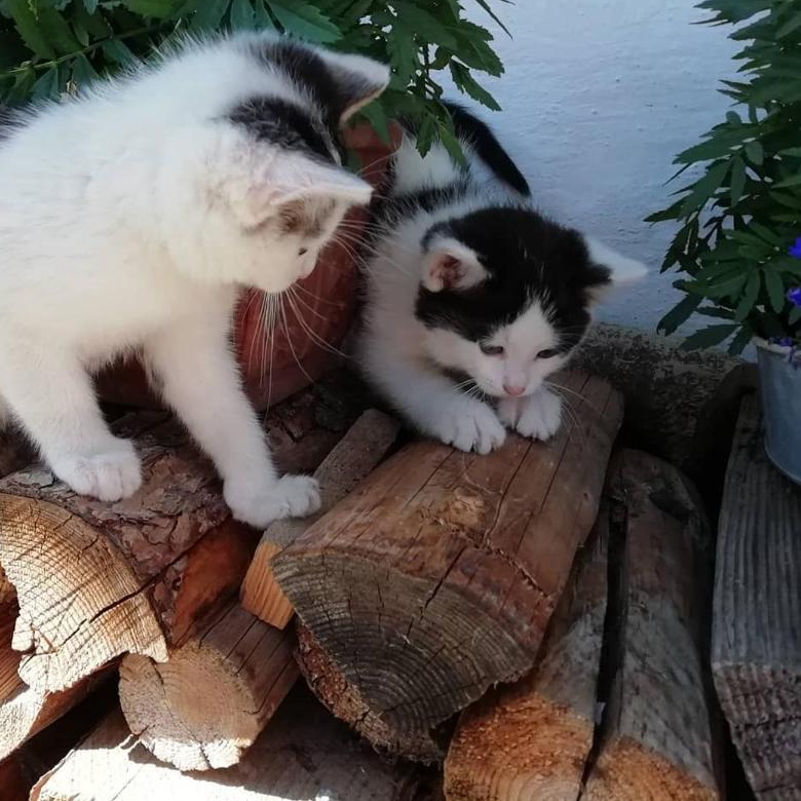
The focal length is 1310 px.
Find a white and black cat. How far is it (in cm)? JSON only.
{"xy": [474, 296], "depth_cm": 70.9}
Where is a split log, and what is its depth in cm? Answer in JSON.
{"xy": [448, 572], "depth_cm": 56.4}
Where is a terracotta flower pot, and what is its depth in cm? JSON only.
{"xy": [296, 323], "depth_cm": 70.3}
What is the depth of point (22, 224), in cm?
58.9
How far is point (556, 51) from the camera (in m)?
0.893
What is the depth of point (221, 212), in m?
0.557
